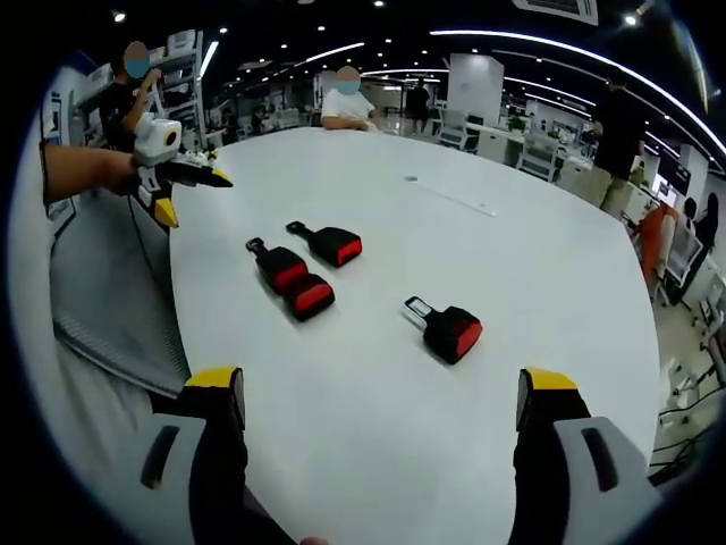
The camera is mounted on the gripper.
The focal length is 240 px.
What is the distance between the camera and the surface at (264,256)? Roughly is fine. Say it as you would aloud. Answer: thirty-two centimetres
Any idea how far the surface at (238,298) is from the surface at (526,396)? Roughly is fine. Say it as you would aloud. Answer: thirty-three centimetres
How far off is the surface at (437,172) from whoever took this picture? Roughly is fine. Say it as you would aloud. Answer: eighty centimetres
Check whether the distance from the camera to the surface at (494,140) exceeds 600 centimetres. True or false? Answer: false
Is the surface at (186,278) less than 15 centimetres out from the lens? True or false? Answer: false
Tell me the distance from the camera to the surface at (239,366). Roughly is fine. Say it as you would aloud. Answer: twenty-one centimetres
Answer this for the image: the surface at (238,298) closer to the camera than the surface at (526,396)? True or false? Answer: false
